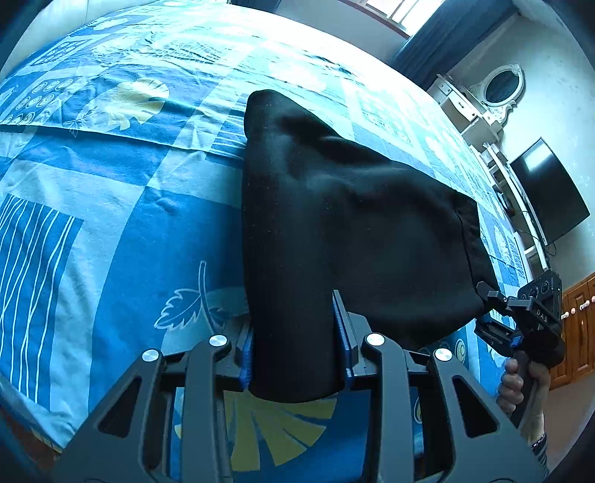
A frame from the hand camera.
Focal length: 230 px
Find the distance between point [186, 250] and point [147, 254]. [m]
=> 0.030 metres
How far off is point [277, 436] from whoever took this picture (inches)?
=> 4.5 inches
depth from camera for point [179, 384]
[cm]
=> 6.1 centimetres
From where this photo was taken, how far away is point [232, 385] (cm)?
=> 6.2 centimetres
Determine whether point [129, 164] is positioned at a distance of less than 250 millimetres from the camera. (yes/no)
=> yes
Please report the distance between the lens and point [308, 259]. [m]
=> 0.109 metres
